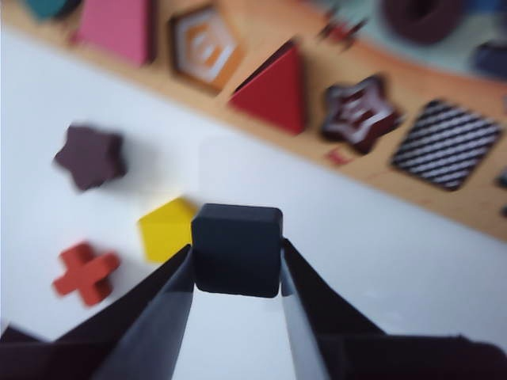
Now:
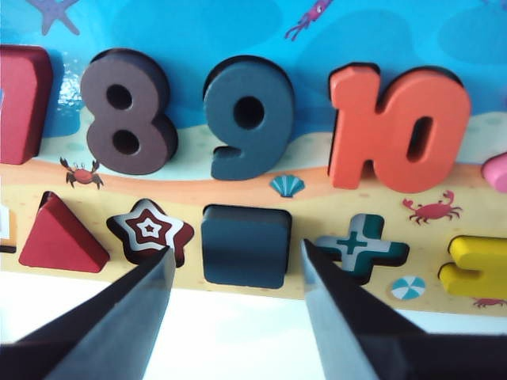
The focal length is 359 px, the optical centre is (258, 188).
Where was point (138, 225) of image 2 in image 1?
[344, 104]
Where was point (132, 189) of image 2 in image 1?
[373, 63]
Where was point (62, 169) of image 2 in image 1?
[321, 22]
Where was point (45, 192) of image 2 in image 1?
[289, 40]
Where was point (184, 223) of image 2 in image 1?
[391, 114]
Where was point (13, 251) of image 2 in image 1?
[216, 92]
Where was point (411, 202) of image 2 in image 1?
out of view
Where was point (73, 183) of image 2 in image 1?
[324, 37]
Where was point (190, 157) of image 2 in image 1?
[452, 46]
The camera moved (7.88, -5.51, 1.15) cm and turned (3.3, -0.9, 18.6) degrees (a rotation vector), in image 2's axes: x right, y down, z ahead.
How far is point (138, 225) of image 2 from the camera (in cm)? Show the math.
Same point in image 1: (344, 104)
Lens distortion: small
With the camera's turn undone = (344, 104) rotated by (-3.3, 0.9, -18.6) degrees = (321, 101)
Disparity in x = 321 − 138 = 183 px
Pixels from centre = 321 − 258 = 63 px
Depth = (focal length × move right − pixels from centre × move ahead) / disparity = (359 × 7.88 − 63 × 1.15) / 183 = (2828.92 − 72.45) / 183 = 2756.47 / 183 = 15.1 cm
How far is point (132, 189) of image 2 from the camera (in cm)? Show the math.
Same point in image 1: (373, 63)
Lens distortion: small
With the camera's turn undone = (373, 63) rotated by (-3.3, 0.9, -18.6) degrees = (335, 55)
Disparity in x = 335 − 132 = 203 px
Pixels from centre = 335 − 258 = 77 px
Depth = (focal length × move right − pixels from centre × move ahead) / disparity = (359 × 7.88 − 77 × 1.15) / 203 = (2828.92 − 88.55) / 203 = 2740.37 / 203 = 13.5 cm
